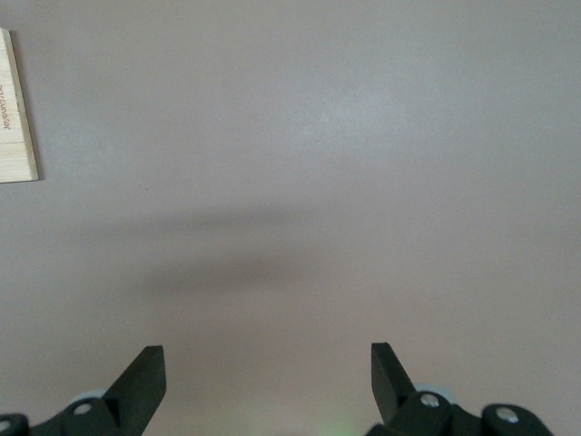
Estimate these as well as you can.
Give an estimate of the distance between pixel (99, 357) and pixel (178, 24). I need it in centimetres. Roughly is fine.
About 61 centimetres
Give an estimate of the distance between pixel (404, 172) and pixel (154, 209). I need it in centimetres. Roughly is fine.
About 43 centimetres
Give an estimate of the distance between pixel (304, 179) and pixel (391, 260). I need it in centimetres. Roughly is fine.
About 21 centimetres
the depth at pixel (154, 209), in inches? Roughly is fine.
About 24 inches
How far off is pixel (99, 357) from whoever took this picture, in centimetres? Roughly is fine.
About 66 centimetres
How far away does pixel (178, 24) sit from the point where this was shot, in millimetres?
About 548 millimetres
